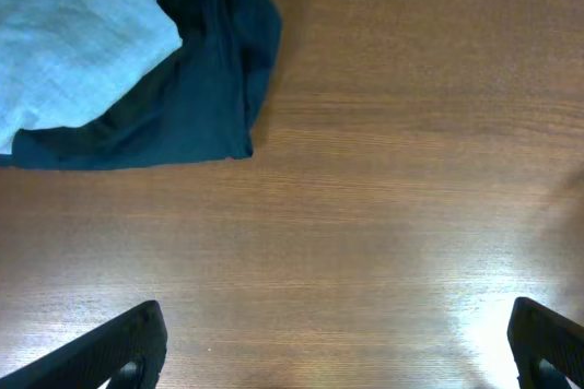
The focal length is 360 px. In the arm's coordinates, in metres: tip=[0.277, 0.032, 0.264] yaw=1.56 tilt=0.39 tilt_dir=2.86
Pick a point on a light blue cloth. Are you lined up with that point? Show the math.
Light blue cloth: at (72, 61)
Where the gripper would land: (310, 203)
Gap right in the image ~ -0.159 m
Gap up in the image ~ 0.105 m
Image right, in the arm's axes = (cos(yaw), sin(yaw)) = (cos(1.56), sin(1.56)) = (0.011, 1.000)
Image up, in the arm's axes = (-sin(yaw), cos(yaw)) = (-1.000, 0.011)
Move = gap right * image right + gap up * image up = -0.159 * (0.011, 1.000) + 0.105 * (-1.000, 0.011) = (-0.107, -0.158) m
New position = tip + move = (0.277, 0.032) + (-0.107, -0.158) = (0.170, -0.126) m
Length of the move = sqrt((-0.107)**2 + (-0.158)**2) = 0.191 m
Lined up (within 0.02 m)? 0.191 >= 0.02, so no
